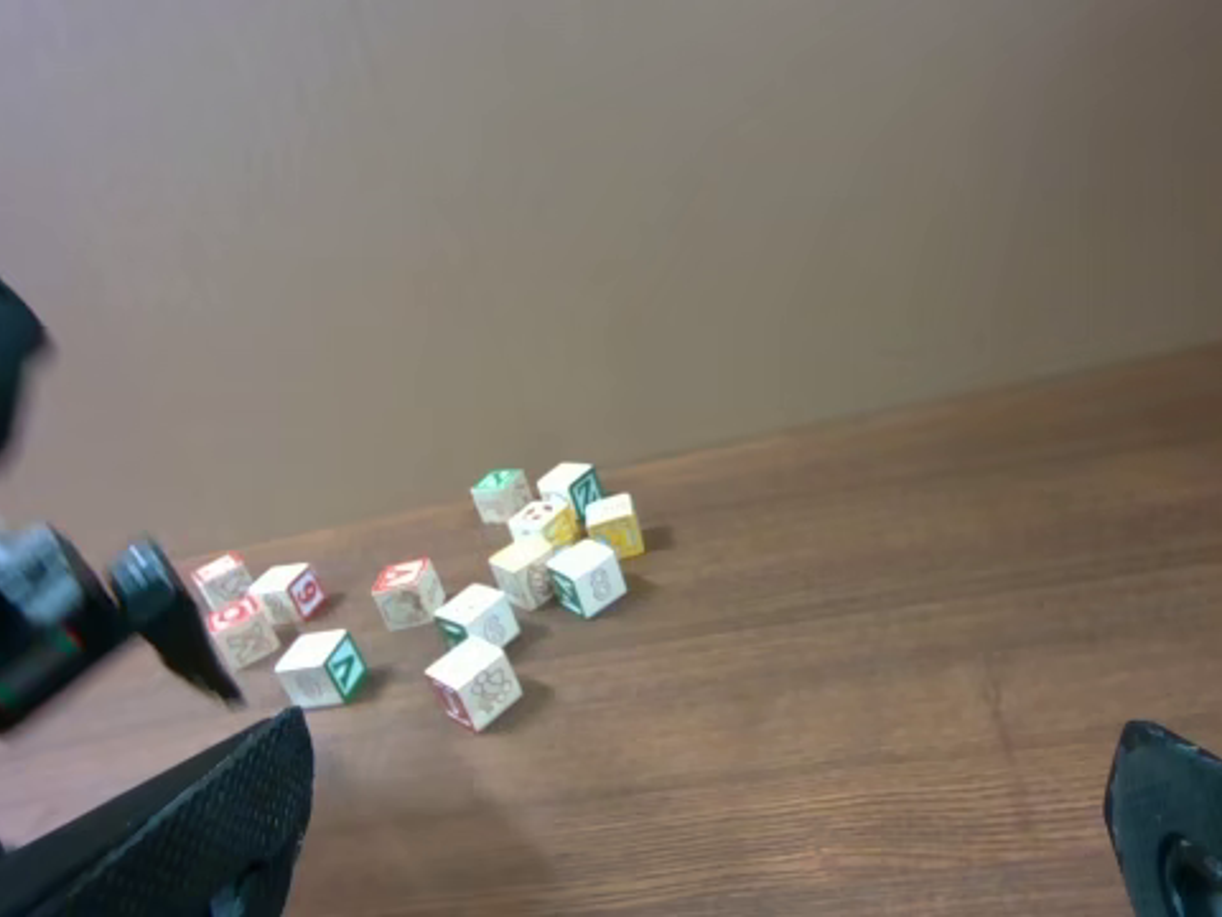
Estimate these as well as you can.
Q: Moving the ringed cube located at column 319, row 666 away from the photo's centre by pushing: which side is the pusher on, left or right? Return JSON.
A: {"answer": "right"}
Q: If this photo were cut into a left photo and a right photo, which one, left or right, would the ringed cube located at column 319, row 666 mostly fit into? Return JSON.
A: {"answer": "left"}
